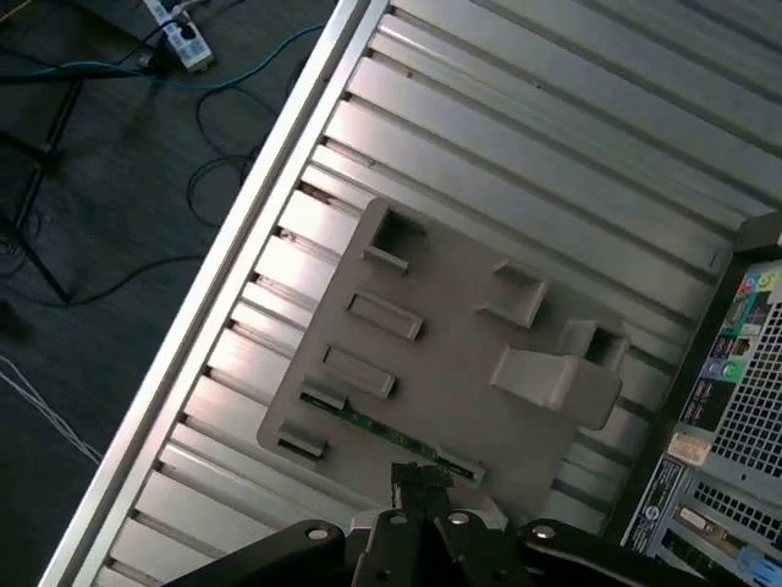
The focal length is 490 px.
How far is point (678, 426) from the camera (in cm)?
35.4
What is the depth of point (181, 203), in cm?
119.9
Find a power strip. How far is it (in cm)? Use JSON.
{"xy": [193, 51], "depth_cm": 119.4}
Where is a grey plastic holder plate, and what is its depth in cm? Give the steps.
Position in the image: (422, 312)
Endpoints: (314, 316), (571, 441)
Span in pixels = sqrt((571 - 314)**2 + (441 - 316)**2) = 286 px
Real span ~ 21.6 cm
Distance = focal length * real span / span in pixels = 490 * 21.6 / 286 = 37.0 cm
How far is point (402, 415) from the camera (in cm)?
36.2
